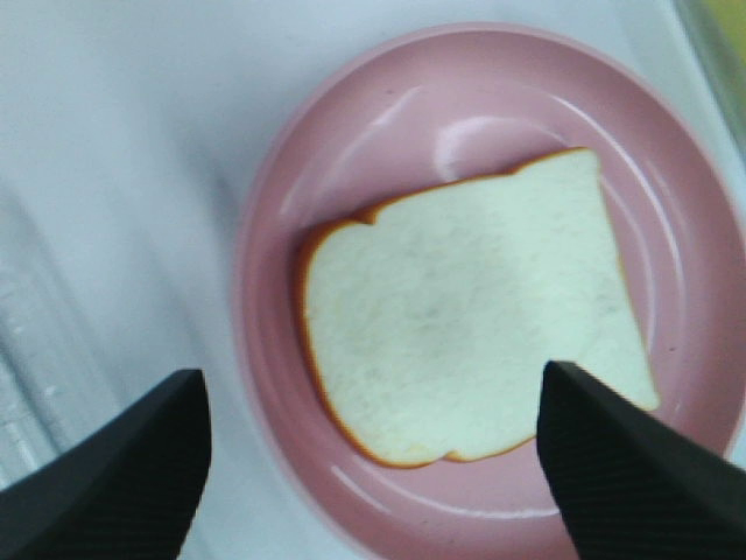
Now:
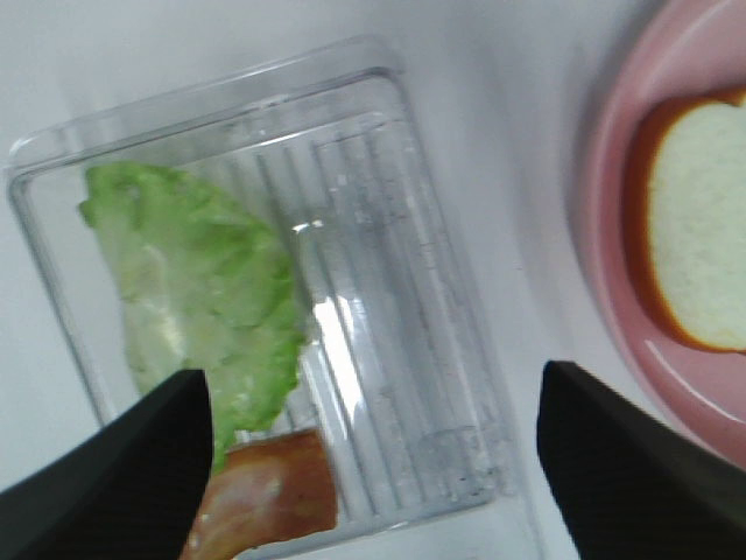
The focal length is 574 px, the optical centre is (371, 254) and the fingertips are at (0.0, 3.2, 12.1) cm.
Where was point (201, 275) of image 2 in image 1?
out of view
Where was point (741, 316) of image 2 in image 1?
[425, 427]
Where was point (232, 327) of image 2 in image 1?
out of view
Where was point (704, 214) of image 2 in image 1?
[365, 332]
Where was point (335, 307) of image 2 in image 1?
out of view
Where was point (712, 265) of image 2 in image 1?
[385, 381]
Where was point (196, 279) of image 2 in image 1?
out of view
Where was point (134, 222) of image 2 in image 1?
out of view
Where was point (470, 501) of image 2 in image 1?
out of view
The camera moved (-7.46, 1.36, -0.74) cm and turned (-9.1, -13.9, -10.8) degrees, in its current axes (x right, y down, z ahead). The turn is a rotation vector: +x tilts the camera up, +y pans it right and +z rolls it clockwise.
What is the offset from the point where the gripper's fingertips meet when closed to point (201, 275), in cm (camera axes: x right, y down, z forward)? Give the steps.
Same point in image 1: out of view, so can't triangulate
Estimated depth: about 19.7 cm
Right of the camera = (x - centre x) * depth / focal length = (201 - 371) * 19.7 / 574 = -5.8 cm
Down from the camera = (y - centre y) * depth / focal length = (275 - 254) * 19.7 / 574 = 0.7 cm
Offset = (right, down, depth) - fingertips = (-5.8, 0.7, 19.7) - (0.0, 3.2, 12.1) = (-5.8, -2.5, 7.6) cm
Between the fingers? no
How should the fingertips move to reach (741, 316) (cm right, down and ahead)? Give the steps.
Same point in image 1: (425, 427)
Lens distortion: small
With the camera's turn undone = (425, 427) rotated by (9.1, 13.9, 10.8) degrees = (540, 357)
Disparity in x = 540 - 741 = -201 px
Pixels from centre = 540 - 371 = 169 px
Depth = (focal length * move right - pixels from centre * move ahead) / disparity = (574 * (-7.46) - 169 * (-0.74)) / (-201) = (-4282.04 - (-125.06)) / (-201) = -4156.98 / (-201) = 20.7 cm
Right of the camera = (x - centre x) * depth / focal length = (741 - 371) * 20.7 / 574 = 13.3 cm
Down from the camera = (y - centre y) * depth / focal length = (316 - 254) * 20.7 / 574 = 2.2 cm
Offset = (right, down, depth) - fingertips = (13.3, 2.2, 20.7) - (0.0, 3.2, 12.1) = (13.3, -1.0, 8.6) cm
Between the fingers? no
